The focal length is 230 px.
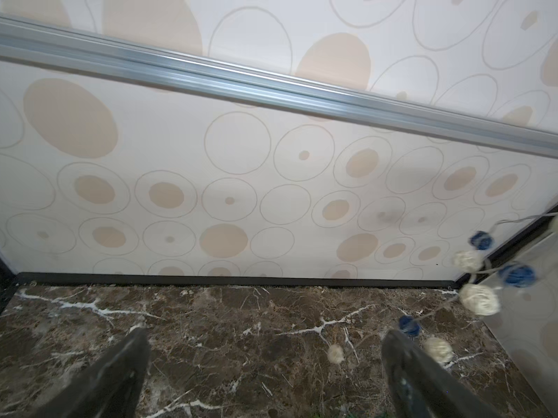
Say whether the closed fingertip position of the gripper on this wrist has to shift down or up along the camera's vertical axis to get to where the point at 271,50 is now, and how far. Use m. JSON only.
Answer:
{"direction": "up", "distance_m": 0.231}

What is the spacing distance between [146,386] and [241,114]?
17.38 inches

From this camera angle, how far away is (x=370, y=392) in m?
0.470

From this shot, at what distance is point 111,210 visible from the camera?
0.403 metres

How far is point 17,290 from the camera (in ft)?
1.368

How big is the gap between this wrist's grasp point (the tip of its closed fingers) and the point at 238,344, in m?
0.427

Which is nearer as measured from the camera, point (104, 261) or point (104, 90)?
point (104, 90)

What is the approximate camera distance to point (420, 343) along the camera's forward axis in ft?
1.883

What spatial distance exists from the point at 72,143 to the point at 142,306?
31.0cm

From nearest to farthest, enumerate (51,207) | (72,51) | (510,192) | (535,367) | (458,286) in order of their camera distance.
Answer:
1. (72,51)
2. (51,207)
3. (510,192)
4. (535,367)
5. (458,286)

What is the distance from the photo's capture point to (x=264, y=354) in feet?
1.520

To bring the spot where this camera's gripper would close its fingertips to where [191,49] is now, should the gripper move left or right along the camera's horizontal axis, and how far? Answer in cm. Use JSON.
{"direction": "left", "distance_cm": 9.8}

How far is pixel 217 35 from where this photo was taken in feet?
0.868

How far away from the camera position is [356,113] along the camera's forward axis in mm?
321

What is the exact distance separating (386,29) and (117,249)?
0.573 meters

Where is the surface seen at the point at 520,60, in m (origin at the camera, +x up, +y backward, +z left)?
(0.195, -0.345, -0.335)

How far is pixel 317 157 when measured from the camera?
407 millimetres

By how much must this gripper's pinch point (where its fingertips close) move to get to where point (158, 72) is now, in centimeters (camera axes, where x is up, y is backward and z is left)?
(19.3, -15.7, 12.9)

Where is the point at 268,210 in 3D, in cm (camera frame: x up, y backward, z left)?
(-0.2, -47.2, 2.3)

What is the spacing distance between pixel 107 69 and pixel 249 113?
0.560 ft

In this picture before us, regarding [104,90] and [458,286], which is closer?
[104,90]

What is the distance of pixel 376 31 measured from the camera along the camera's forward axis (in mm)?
292

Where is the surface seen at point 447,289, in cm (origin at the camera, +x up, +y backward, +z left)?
(-23.2, -75.3, -51.8)

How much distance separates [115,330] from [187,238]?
201 millimetres

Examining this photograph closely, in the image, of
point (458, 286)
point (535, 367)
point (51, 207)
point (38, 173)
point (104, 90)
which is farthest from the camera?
point (458, 286)

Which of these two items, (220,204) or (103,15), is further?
(220,204)

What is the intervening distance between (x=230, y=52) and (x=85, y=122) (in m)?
0.215
